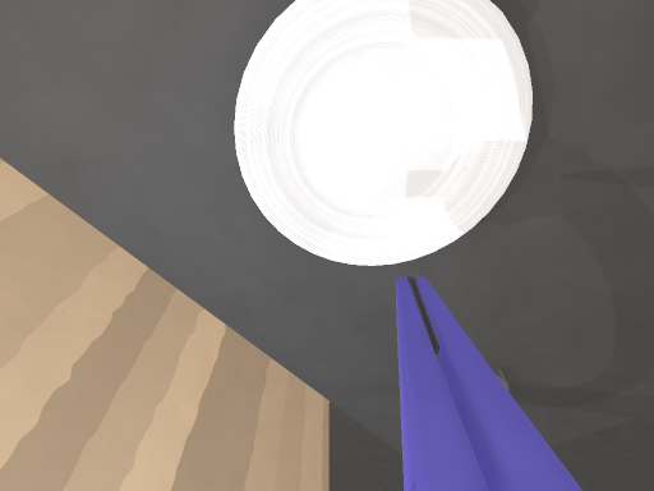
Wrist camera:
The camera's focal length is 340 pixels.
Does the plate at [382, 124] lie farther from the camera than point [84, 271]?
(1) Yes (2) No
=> 2
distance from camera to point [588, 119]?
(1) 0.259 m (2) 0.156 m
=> 1
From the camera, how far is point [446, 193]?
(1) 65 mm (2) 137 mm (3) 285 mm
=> 3
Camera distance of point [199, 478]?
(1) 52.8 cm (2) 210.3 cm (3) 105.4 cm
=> 1
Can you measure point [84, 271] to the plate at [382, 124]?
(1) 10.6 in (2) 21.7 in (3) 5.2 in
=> 2
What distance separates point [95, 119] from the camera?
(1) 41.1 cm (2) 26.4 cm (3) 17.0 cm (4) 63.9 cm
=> 2
